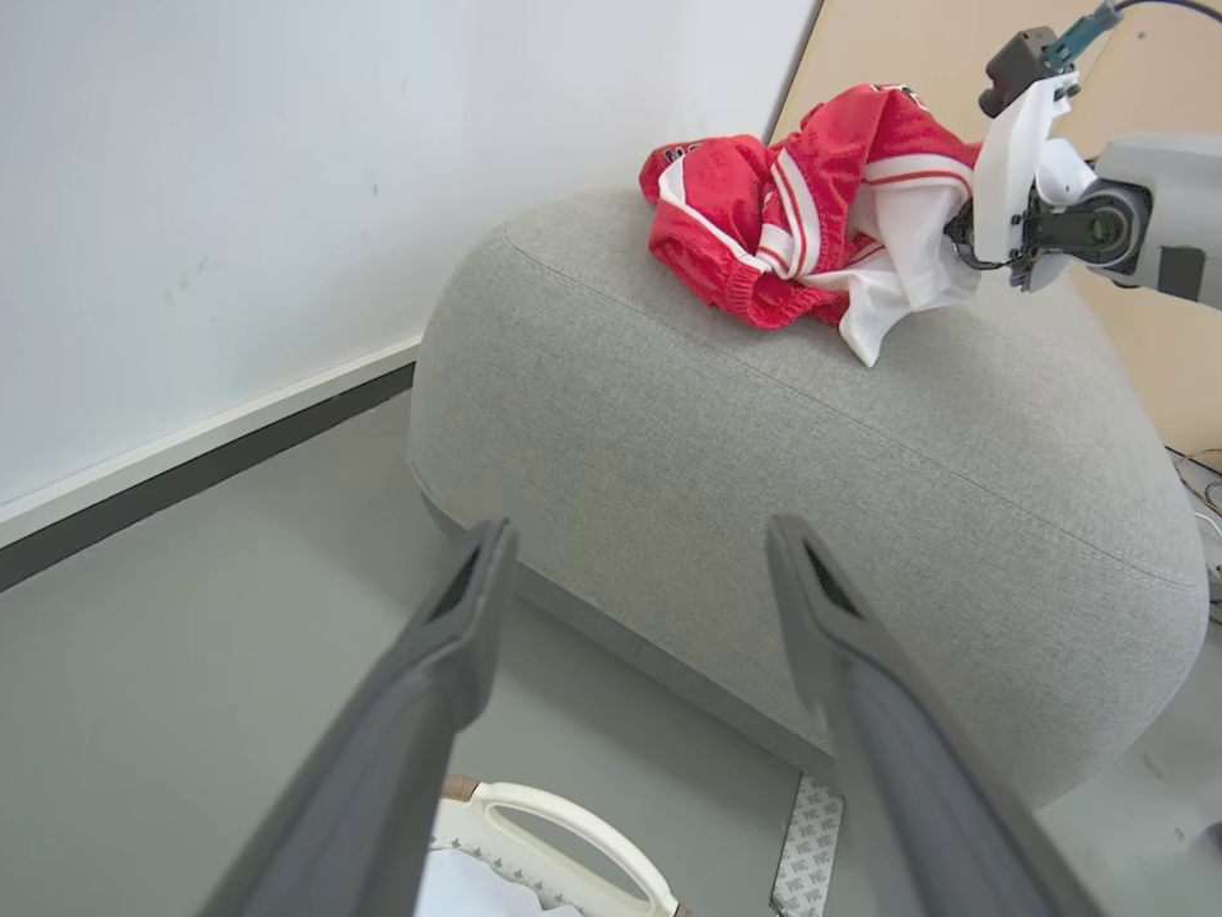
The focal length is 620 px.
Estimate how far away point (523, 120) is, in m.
0.722
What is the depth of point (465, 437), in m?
0.459
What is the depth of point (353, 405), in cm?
71.2
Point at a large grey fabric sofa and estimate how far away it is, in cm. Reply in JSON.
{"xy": [829, 483], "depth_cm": 36.3}
